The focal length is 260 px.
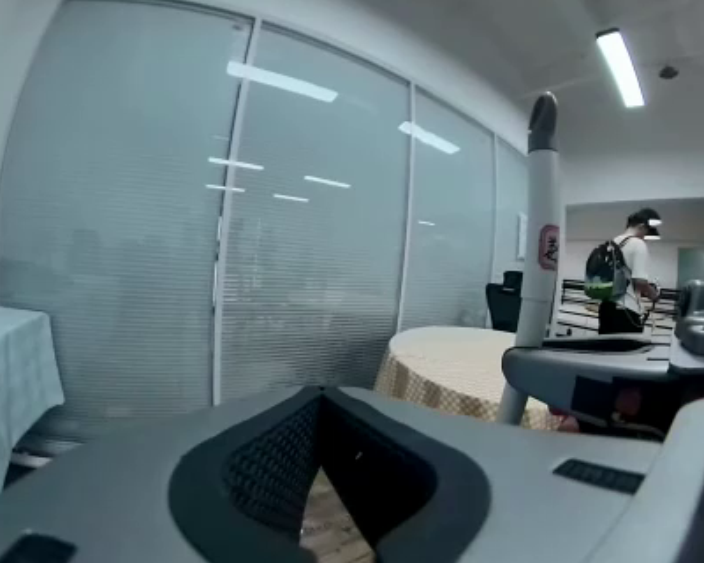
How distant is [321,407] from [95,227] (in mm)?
1295

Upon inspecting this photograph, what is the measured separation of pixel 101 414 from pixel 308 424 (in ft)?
4.950

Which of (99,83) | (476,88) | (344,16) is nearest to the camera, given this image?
(99,83)

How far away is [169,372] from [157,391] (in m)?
0.121

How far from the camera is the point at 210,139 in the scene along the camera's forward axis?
1.022 m

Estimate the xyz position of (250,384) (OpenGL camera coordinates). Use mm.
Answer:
(-513, -546, -1284)

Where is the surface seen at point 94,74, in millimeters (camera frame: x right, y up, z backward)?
(-1137, 925, -650)

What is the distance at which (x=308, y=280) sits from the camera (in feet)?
4.555

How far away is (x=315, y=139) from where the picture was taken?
4.266 ft

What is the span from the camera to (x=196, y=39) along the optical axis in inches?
34.34

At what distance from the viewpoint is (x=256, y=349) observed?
127.7 cm

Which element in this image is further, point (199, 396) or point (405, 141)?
point (405, 141)

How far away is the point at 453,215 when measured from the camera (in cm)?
196.0

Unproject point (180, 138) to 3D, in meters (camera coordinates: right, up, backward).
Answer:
(-0.764, 0.646, -0.945)

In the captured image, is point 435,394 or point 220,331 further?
point 220,331

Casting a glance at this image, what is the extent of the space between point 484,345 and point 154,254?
159.0 cm

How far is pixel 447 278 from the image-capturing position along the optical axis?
1996 millimetres

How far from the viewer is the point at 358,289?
1565 mm

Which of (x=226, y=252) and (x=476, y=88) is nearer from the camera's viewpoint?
(x=226, y=252)

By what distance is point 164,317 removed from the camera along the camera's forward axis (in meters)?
1.021

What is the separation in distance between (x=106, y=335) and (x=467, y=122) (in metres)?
2.857

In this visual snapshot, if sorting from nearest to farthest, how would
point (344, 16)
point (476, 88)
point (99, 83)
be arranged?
point (99, 83) < point (344, 16) < point (476, 88)

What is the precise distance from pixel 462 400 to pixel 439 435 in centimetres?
82.8
